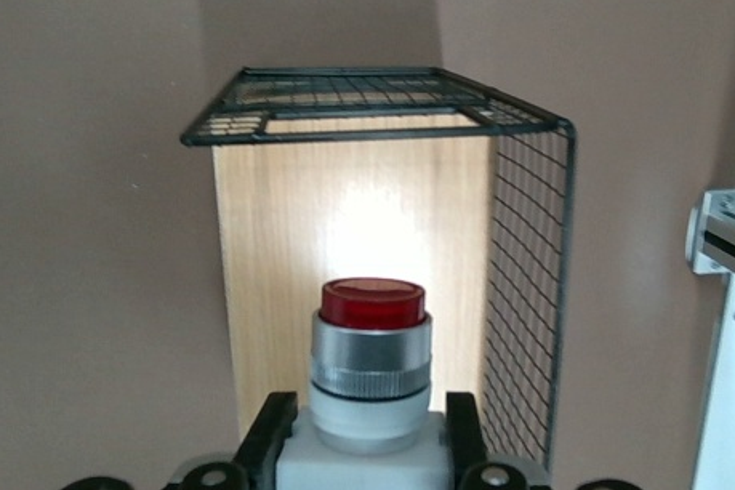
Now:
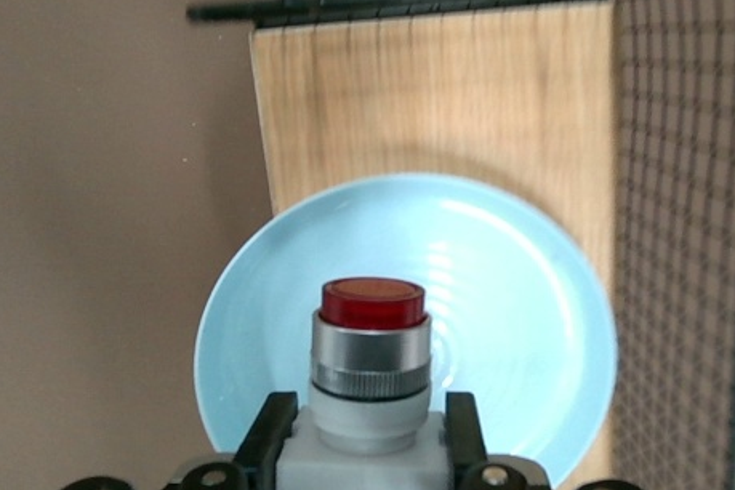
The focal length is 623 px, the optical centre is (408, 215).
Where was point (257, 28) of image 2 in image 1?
[218, 114]
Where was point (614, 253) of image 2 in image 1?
[485, 294]
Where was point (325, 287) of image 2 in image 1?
moved
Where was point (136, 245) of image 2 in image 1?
[85, 260]
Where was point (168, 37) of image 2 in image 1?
[126, 82]
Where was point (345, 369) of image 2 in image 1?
moved
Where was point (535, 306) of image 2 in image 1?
hidden
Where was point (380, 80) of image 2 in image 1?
[312, 159]
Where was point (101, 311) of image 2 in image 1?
[47, 316]
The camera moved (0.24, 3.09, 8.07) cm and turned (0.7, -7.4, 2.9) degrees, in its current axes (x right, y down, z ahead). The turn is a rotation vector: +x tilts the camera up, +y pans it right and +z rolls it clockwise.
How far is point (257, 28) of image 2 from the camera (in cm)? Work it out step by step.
In image 1: (218, 114)
Lens distortion: small
Without the rotation = (218, 114) rotated by (-0.7, 7.4, -2.9) degrees = (299, 132)
Disparity in y = 132 − 28 = 104 px
Pixels from centre = 132 − 215 = -83 px
Depth = (focal length × move down − pixels from centre × move ahead) / disparity = (623 × 3.09 − (-83) × 8.07) / 104 = (1925.07 − (-669.81)) / 104 = 2594.88 / 104 = 25.0 cm
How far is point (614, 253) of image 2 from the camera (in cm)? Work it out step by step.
In image 1: (485, 294)
Lens distortion: small
Without the rotation = (485, 294) rotated by (-0.7, 7.4, -2.9) degrees = (573, 298)
Disparity in y = 298 − 253 = 45 px
Pixels from centre = 298 − 215 = 83 px
Depth = (focal length × move down − pixels from centre × move ahead) / disparity = (623 × 3.09 − 83 × 8.07) / 45 = (1925.07 − 669.81) / 45 = 1255.26 / 45 = 27.9 cm
